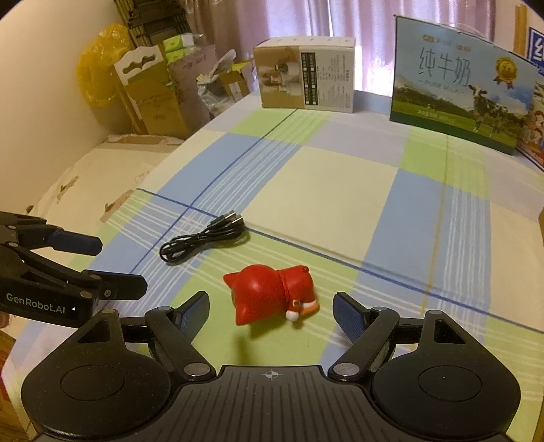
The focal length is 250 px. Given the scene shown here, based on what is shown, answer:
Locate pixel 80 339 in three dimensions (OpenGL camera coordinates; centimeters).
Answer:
(-6.1, -3.3, -5.9)

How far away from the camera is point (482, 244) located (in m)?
0.22

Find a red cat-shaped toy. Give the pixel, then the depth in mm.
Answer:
[270,295], 187 mm

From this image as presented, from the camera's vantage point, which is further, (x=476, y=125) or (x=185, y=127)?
(x=185, y=127)

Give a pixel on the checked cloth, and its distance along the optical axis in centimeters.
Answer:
[340,190], 30.0 centimeters

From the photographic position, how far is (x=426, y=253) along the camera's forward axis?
228 mm

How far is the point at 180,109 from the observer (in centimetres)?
94.9

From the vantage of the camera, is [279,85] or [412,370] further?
[279,85]

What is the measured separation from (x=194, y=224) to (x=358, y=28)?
133.7cm

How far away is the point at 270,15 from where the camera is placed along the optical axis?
1049 mm

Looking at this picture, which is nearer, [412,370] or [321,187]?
[412,370]

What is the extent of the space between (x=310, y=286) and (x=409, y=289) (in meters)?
0.10

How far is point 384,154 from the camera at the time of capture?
33.6cm

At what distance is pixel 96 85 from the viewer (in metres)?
0.94

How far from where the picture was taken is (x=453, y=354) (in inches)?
2.12

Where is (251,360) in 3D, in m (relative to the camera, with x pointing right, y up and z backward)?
(-0.016, -0.102, -0.190)

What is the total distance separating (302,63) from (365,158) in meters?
0.21

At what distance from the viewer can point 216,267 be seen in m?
0.25

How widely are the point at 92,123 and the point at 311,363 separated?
1.65 metres

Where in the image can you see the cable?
(203, 241)
